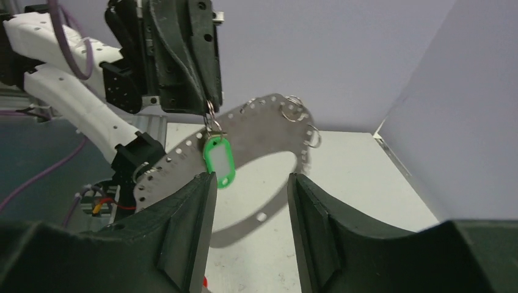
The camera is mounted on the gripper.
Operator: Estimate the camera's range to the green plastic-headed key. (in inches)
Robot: 8.0 inches
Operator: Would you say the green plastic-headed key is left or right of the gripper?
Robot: left
